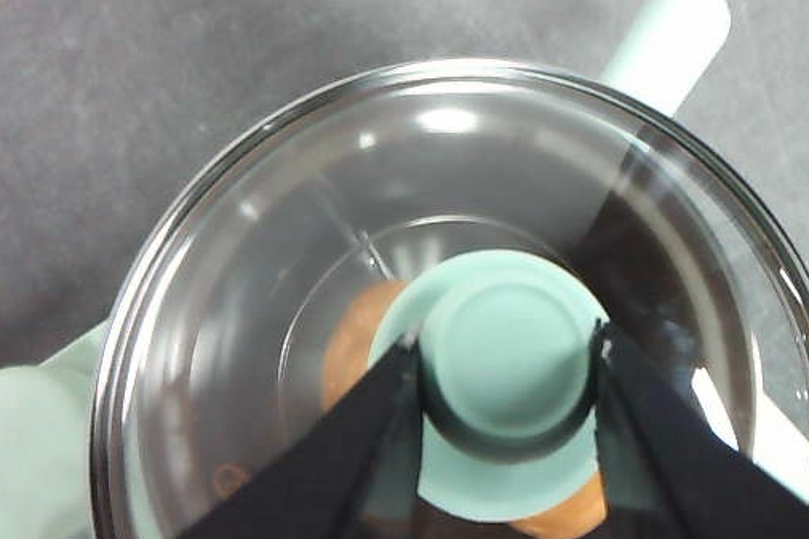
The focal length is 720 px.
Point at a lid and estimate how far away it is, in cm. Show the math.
Location: (263, 288)
Edge pixels: (113, 315), (808, 282)
Apparent size = √((808 - 113)² + (315 - 282)²) = 696 px
Physical size ≈ 15.2 cm
Distance = focal length · physical size / apparent size = 720 · 15.2 / 696 = 15.7 cm
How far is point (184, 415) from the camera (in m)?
0.156
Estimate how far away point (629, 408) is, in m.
0.092
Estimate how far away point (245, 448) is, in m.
0.162
